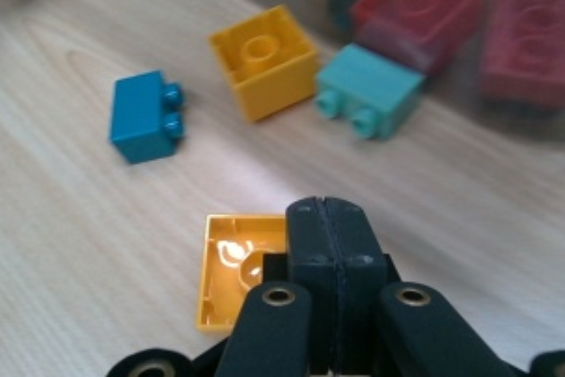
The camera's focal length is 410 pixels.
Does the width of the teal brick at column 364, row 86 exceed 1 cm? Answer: yes
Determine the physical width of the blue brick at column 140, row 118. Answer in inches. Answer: Maybe 1.0 in.
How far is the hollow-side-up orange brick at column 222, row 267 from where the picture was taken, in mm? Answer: 108 mm from the camera.
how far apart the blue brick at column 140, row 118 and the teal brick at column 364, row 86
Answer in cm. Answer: Straight line: 8.1 cm.
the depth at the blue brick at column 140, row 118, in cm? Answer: Roughly 14.8 cm.
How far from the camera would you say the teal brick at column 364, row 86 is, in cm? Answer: Estimated at 13.8 cm.
